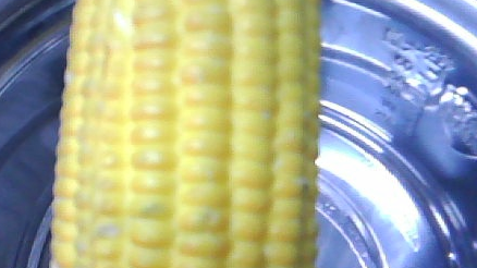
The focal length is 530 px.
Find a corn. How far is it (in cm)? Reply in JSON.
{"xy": [182, 245], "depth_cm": 8.1}
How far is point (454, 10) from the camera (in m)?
0.174
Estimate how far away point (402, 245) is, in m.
0.224
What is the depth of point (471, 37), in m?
0.173
